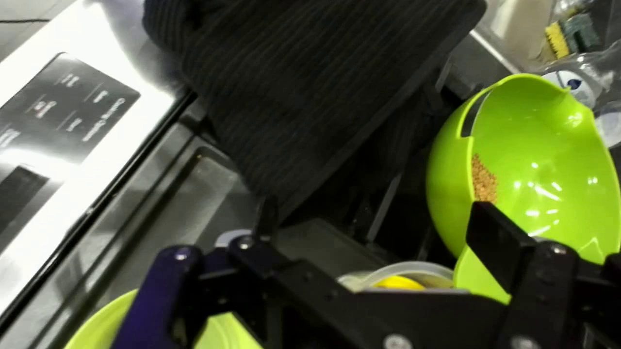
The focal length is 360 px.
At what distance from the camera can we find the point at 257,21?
22.4 cm

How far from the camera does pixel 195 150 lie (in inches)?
10.66

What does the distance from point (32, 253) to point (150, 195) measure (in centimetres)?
8.7

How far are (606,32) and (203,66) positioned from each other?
90.3cm

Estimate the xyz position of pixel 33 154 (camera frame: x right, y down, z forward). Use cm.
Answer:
(-20.8, -1.5, 26.7)

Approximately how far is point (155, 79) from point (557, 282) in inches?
11.74

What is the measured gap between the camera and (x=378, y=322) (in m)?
0.073

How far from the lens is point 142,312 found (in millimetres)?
83

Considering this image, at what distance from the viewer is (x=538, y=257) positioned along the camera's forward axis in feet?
0.355

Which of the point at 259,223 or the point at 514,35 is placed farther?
the point at 514,35

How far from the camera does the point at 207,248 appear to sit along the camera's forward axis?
10.66 inches

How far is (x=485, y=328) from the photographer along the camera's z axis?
83 millimetres

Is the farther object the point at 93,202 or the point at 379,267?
the point at 379,267

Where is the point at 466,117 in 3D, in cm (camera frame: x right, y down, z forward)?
(12.1, -4.4, 27.6)

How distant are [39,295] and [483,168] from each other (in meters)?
0.392

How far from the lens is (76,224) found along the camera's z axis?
10.08 inches

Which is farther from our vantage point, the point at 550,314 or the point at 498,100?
the point at 498,100
